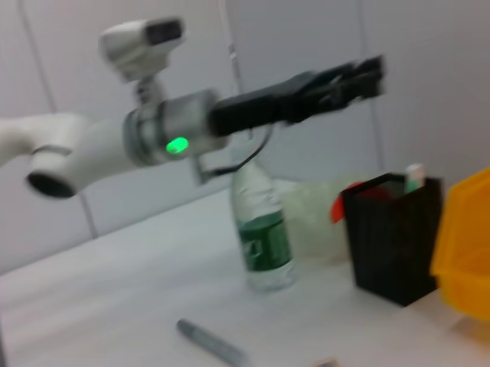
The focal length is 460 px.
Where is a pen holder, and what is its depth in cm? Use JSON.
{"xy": [392, 223], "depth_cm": 44.2}
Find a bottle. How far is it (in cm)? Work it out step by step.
Position in the image: (256, 200)
Opposite edges: (248, 162), (274, 290)
Span in pixels = sqrt((274 - 248)**2 + (290 - 162)**2) = 131 px
Actual span ~ 15.8 cm
Depth = focal length * actual span / span in pixels = 460 * 15.8 / 131 = 55.5 cm
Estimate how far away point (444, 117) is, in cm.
65.1
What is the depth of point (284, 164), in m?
1.031
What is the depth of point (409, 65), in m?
0.671
